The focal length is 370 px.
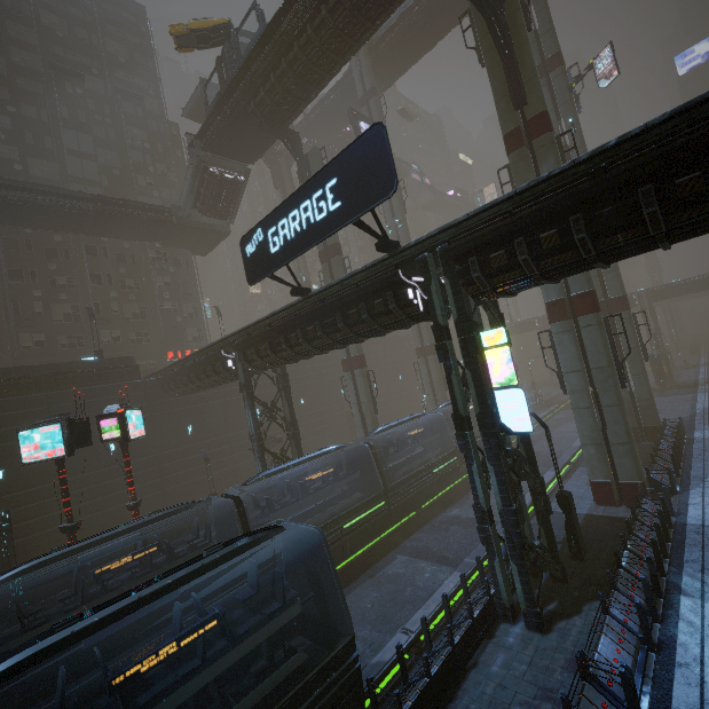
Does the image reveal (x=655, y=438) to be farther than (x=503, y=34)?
Yes

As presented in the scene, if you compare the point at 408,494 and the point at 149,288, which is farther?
the point at 149,288

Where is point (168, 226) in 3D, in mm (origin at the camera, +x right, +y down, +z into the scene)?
(-17527, -12112, 34527)

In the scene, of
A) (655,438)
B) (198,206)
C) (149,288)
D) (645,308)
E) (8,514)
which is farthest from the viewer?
(645,308)

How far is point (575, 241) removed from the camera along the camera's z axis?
9.12 metres

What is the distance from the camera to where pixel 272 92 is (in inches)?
964

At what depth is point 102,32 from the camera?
4359 centimetres

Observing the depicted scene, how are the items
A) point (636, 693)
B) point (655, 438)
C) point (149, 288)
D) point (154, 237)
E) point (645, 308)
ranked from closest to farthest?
point (636, 693) → point (655, 438) → point (154, 237) → point (149, 288) → point (645, 308)

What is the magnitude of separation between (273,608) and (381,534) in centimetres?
1266

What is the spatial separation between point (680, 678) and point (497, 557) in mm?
4460

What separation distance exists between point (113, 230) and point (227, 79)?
17.0m

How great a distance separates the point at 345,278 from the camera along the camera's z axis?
13323mm

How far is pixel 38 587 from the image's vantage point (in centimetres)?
2262

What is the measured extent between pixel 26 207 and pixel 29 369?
1253 cm

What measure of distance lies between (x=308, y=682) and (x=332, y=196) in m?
12.4

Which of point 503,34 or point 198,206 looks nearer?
point 503,34

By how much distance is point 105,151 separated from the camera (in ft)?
136

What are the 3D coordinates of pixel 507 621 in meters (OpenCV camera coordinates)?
(4.80, 8.34, 11.49)

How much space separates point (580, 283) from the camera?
17420 millimetres

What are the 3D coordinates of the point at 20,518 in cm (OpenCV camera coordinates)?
(-2083, 1021, 2275)

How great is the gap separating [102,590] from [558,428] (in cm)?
3963

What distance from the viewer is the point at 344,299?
14128mm

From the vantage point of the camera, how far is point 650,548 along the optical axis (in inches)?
516
